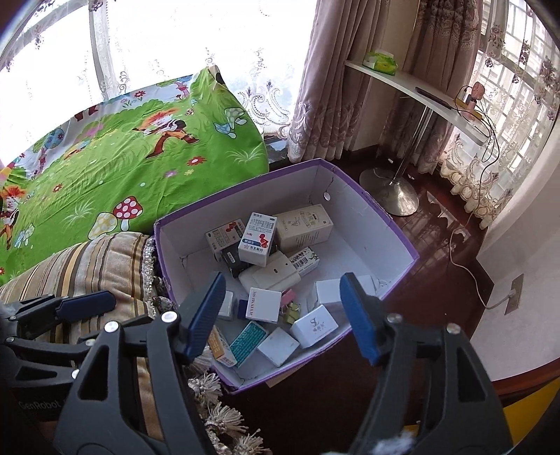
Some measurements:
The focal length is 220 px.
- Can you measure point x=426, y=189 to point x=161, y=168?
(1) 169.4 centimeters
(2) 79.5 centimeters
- 1
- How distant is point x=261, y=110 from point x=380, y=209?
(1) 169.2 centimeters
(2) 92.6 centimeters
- 2
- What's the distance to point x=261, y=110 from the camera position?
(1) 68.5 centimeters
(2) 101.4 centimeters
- 2
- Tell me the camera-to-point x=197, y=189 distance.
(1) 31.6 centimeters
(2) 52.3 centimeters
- 1
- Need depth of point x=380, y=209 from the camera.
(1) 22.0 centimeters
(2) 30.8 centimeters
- 2
